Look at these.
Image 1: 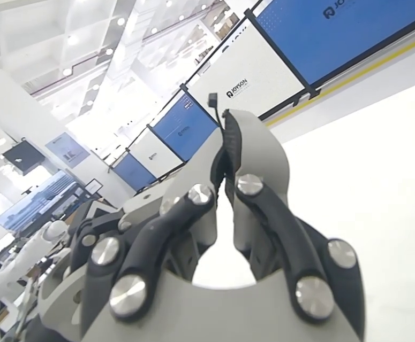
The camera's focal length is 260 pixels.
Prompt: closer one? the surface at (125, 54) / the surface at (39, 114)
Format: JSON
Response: {"estimate": "surface at (39, 114)"}

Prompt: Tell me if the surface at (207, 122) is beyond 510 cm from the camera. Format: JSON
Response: {"estimate": false}

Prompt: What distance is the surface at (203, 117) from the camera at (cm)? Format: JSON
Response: {"estimate_cm": 321}

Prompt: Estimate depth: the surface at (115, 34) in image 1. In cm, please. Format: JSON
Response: {"estimate_cm": 752}

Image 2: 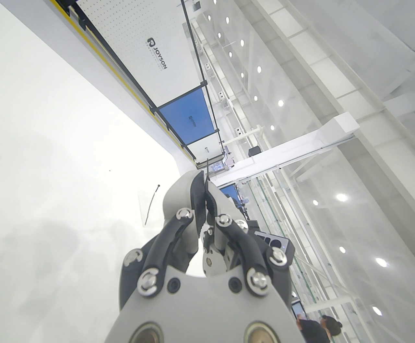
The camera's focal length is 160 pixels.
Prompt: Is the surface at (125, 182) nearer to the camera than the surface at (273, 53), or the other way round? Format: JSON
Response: {"estimate": "surface at (125, 182)"}

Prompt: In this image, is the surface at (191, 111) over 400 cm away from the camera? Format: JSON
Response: {"estimate": false}

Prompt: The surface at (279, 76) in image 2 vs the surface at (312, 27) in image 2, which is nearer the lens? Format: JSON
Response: {"estimate": "surface at (312, 27) in image 2"}

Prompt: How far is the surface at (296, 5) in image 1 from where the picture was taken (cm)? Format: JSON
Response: {"estimate_cm": 181}

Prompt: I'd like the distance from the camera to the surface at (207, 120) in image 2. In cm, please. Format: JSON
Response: {"estimate_cm": 230}

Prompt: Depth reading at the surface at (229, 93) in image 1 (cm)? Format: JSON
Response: {"estimate_cm": 276}

